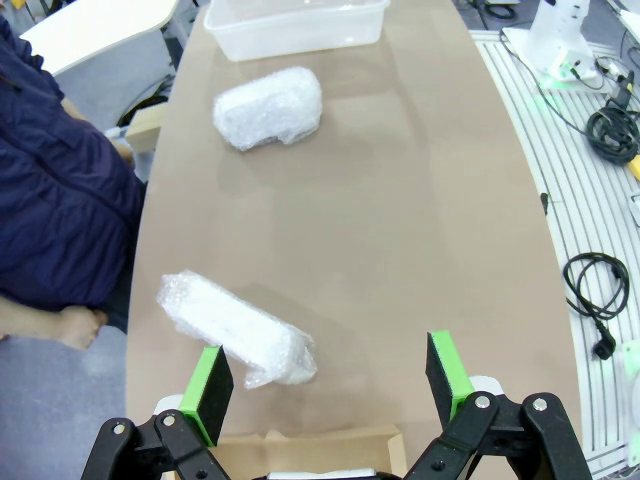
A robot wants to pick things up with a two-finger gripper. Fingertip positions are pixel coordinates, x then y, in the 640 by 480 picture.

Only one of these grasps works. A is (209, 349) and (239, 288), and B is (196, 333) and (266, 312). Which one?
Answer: A

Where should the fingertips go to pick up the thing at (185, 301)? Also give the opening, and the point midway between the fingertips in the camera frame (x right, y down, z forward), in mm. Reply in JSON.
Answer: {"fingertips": [[211, 352], [245, 291]], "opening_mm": 79, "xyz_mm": [-106, 86, 393]}

